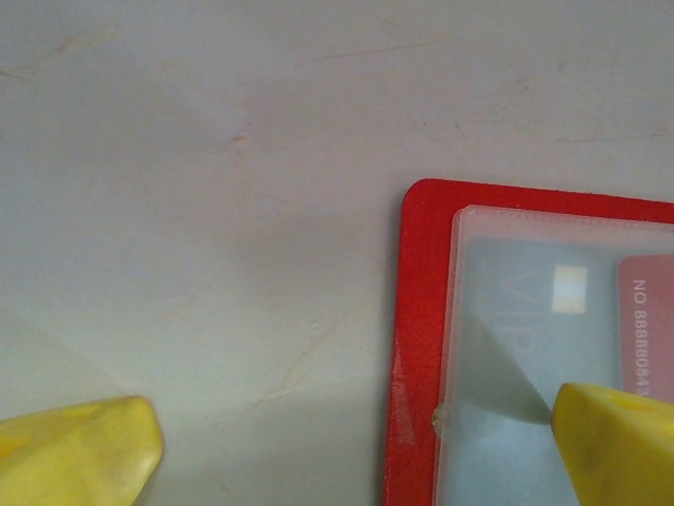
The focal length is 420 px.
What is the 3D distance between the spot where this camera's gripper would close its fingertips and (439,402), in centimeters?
2.3

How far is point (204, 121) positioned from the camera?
0.093 metres

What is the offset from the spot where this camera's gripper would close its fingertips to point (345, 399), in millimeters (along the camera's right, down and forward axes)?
(0, -1, 2)

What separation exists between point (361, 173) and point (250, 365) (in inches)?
2.00

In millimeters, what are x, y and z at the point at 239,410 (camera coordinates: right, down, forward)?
(-22, 36, 93)

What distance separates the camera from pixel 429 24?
0.099 metres

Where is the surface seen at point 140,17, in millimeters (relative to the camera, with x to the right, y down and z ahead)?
(-44, -52, 91)

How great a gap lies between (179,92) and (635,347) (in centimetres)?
12.6

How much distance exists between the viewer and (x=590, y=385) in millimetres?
87

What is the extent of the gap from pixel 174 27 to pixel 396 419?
0.336 ft

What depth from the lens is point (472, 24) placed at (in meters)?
0.100

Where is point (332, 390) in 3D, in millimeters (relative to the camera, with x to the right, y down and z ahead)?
(-1, 32, 95)

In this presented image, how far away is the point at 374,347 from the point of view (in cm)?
9.7

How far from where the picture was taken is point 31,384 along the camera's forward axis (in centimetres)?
8.8

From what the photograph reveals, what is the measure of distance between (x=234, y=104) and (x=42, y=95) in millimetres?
41

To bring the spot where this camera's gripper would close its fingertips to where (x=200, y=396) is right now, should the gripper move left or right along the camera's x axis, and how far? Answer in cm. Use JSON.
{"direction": "left", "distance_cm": 3.2}

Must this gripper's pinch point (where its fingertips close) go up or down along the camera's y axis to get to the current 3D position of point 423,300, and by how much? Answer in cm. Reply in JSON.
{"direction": "up", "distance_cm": 2.4}

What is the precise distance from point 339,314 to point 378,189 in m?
0.031

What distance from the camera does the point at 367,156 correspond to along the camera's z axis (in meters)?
0.097

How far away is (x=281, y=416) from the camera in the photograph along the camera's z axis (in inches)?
3.70

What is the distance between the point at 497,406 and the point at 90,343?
9.5 cm

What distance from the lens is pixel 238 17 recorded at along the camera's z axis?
0.308ft
